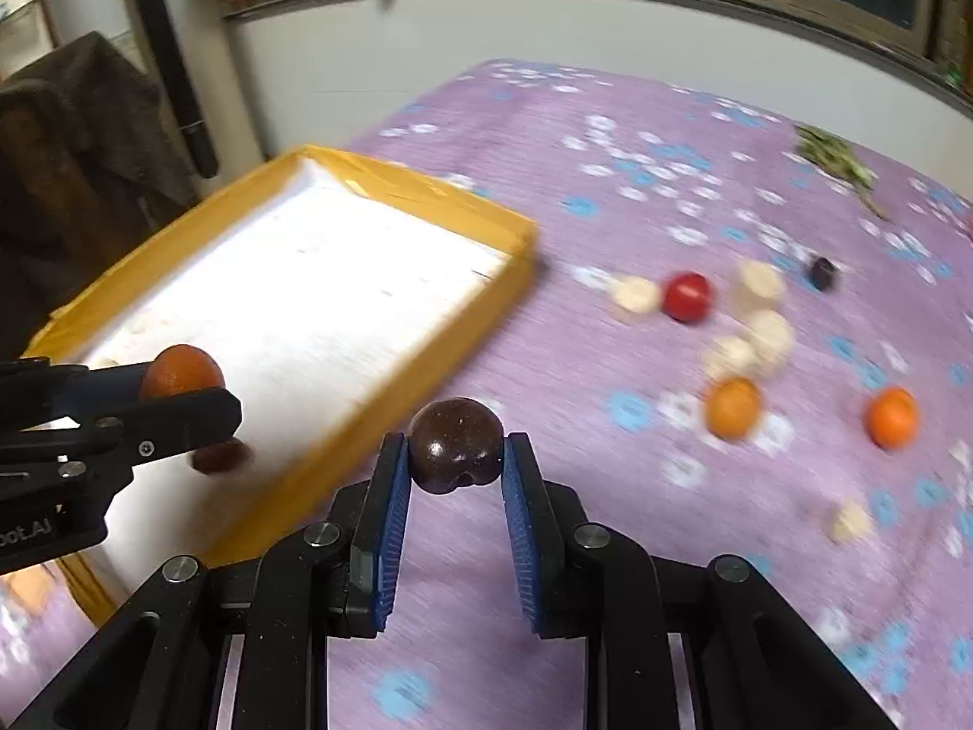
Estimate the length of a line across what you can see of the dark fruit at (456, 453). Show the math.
Physical size ≈ 2.3 cm
Edges: (445, 400), (464, 487)
Size in pixels = √((464 − 445)² + (487 − 400)²) = 89 px
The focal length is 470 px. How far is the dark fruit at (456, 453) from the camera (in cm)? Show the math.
Depth = focal length × physical size ÷ size in pixels = 470 × 2.3 ÷ 89 = 12.1 cm
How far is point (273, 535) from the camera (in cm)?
17.6
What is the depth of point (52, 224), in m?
0.642
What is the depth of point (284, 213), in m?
0.364
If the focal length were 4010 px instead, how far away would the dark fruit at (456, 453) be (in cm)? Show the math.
Depth = focal length × physical size ÷ size in pixels = 4010 × 2.3 ÷ 89 = 103.6 cm
